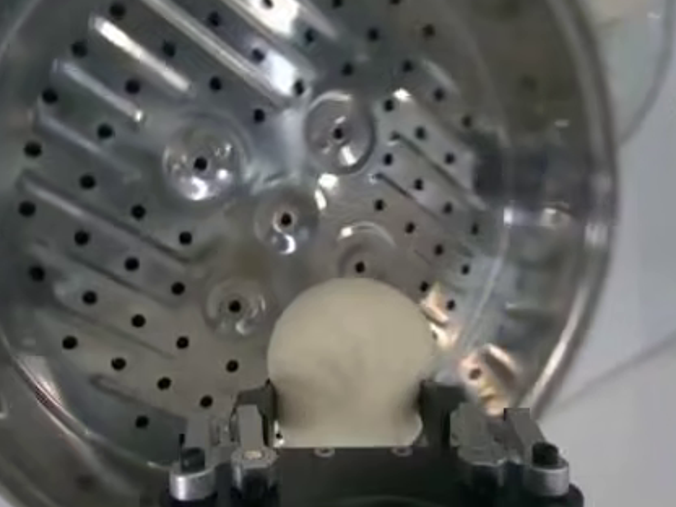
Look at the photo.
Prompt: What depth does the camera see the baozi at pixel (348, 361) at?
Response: Estimated at 225 millimeters.

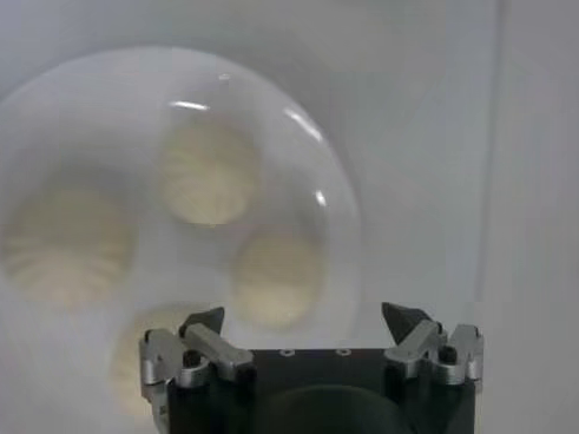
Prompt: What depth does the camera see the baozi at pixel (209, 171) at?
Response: Estimated at 318 millimeters.

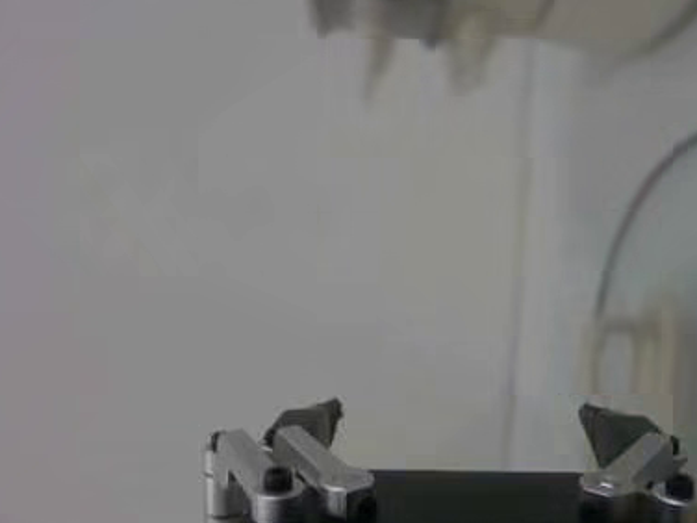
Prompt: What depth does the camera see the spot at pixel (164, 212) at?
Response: Estimated at 699 millimeters.

